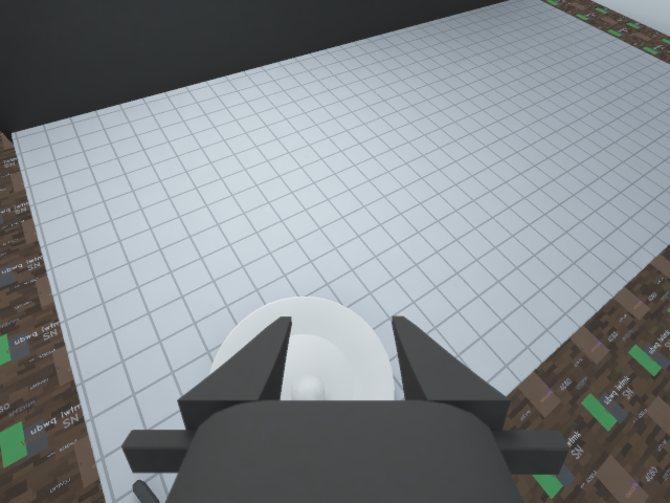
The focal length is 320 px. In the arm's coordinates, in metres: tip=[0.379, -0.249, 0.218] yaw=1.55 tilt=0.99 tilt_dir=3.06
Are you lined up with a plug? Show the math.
Plug: pixel (143, 493)
Where the gripper would land if lowered straight down: (320, 402)
Gap right in the image ≈ -0.188 m
Gap up in the image ≈ -0.089 m
Image right, in the arm's axes = (cos(yaw), sin(yaw)) = (cos(1.55), sin(1.55)) = (0.021, 1.000)
Image up, in the arm's axes = (-sin(yaw), cos(yaw)) = (-1.000, 0.021)
Move = gap right × image right + gap up × image up = -0.188 × (0.021, 1.000) + (-0.089) × (-1.000, 0.021) = (0.085, -0.190) m
Target = tip + move = (0.379, -0.249) + (0.085, -0.190) = (0.464, -0.439) m
Length of the move = √(0.085² + (-0.190)²) = 0.208 m
Lined up (within 0.02 m)? 0.208 ≥ 0.02, so no
